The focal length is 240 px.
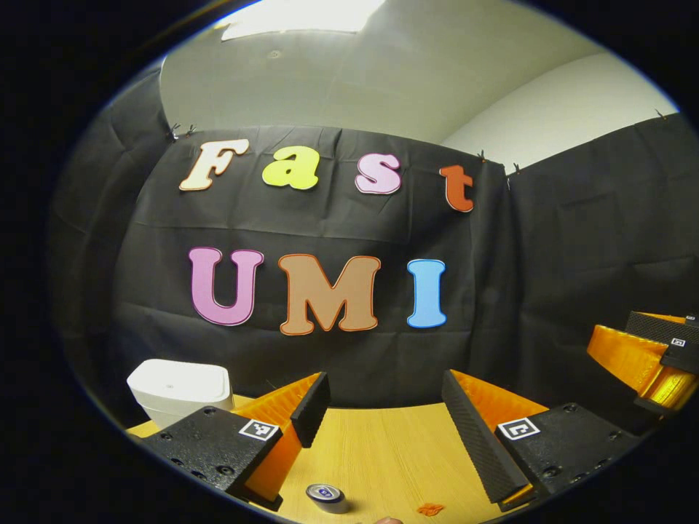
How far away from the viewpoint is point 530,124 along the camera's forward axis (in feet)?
2.60

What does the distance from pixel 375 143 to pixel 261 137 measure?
520 mm

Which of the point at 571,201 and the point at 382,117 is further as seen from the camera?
the point at 382,117

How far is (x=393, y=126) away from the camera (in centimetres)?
189.1

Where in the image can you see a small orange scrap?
(430, 509)

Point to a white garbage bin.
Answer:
(179,389)

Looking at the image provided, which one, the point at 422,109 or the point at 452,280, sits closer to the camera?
the point at 452,280

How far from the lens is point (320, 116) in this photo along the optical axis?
1.85 meters

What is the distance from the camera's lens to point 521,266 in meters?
0.68

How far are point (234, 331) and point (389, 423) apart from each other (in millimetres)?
606

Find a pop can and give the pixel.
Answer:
[327, 497]

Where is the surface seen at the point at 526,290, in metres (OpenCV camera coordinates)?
(0.620, 0.117, 0.633)

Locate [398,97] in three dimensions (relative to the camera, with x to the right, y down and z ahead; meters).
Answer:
(0.333, -1.604, 1.455)

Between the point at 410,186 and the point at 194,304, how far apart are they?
949 millimetres

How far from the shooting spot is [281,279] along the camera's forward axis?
2.431 feet

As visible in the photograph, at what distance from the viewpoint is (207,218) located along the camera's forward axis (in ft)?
2.44

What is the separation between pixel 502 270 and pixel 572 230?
35.6cm

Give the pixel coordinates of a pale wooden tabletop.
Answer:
[389, 451]

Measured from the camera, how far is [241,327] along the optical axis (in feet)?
2.31

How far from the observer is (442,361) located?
2.308ft
